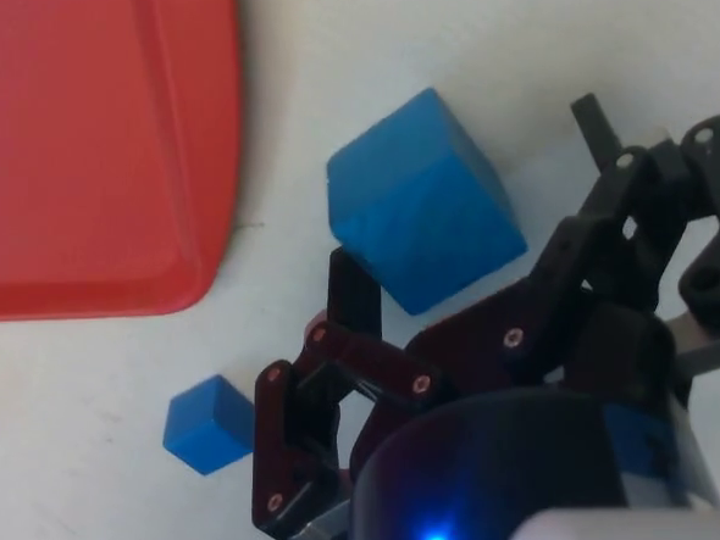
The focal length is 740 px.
From the camera, how far is pixel (3, 454)? Give it in inches. Tell me briefly.
Answer: Around 14.7 inches.
Compute the norm of the vector from pixel (694, 71) to the large blue block at (424, 200). Give it in inches. Answer in a sentence.
Answer: It comes to 4.5 inches.
Find the distance between pixel (72, 296) and the camera. Give it in inches. Answer in a sentence.
Answer: I'd estimate 12.0 inches.
Need the farther of pixel (234, 488) and the large blue block at (424, 200) from the camera. Answer in a sentence.
Answer: Pixel (234, 488), it's more distant.
Report the point-to-point distance between pixel (234, 488) and pixel (3, 454). Give it in inches. Tell me briefly.
Answer: Straight line: 4.6 inches.
How far off is pixel (195, 413) from whoever took this picture? Give it in inches. Tell me briefly.
Answer: 13.2 inches, roughly.
What's the depth to pixel (201, 519)? Give it in inches. Answer in a sentence.
Answer: Pixel (201, 519) sits about 16.2 inches away.
